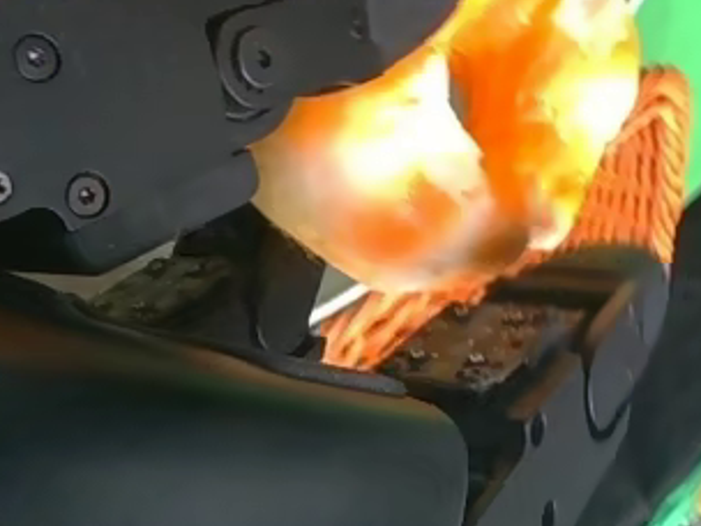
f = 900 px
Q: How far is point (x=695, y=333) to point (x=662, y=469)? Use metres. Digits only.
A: 0.141
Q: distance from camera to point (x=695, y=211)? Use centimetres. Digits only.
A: 92.3
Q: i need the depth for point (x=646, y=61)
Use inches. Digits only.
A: 16.9
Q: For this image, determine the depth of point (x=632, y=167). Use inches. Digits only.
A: 12.8
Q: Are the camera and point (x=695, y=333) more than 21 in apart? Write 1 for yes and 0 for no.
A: 1
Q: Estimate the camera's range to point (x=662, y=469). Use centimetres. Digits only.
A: 83.4
